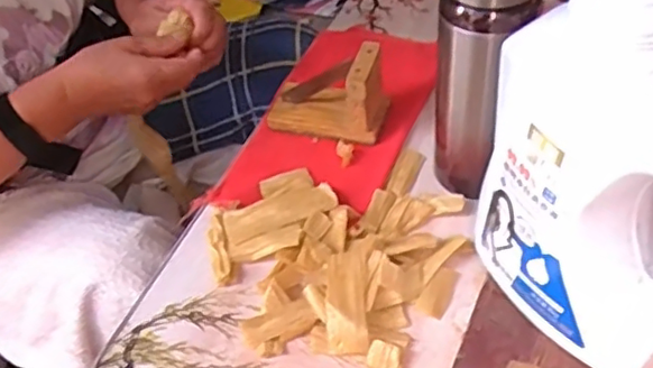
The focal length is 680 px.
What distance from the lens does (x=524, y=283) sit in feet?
1.557

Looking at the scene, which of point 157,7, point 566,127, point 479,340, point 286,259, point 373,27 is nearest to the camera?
point 566,127

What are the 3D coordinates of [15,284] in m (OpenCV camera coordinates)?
(-0.310, 0.100, 0.679)

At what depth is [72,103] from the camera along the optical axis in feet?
2.037

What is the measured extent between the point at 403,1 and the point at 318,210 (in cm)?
37.6

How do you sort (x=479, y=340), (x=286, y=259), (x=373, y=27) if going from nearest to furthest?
(x=479, y=340), (x=286, y=259), (x=373, y=27)

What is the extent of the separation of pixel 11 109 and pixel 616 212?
51.6 centimetres

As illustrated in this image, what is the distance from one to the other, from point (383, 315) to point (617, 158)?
230 millimetres

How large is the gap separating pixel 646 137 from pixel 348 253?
0.878 ft

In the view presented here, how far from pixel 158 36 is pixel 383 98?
231mm

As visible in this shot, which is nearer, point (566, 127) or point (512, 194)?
point (566, 127)

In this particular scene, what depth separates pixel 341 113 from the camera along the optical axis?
0.668 meters

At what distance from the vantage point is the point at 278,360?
1.687 feet

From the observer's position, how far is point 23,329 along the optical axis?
2.332 ft

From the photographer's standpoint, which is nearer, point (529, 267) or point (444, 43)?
point (529, 267)

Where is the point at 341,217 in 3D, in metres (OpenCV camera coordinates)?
(0.013, 0.028, 0.583)

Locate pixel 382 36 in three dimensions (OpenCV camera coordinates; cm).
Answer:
(6.4, -17.1, 79.0)

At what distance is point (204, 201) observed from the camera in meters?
0.634

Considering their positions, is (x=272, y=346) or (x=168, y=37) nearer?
(x=272, y=346)

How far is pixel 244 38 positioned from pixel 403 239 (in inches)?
16.72

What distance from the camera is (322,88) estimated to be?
2.210 ft

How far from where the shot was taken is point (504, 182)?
44.8 centimetres

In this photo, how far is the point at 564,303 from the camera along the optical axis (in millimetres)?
444
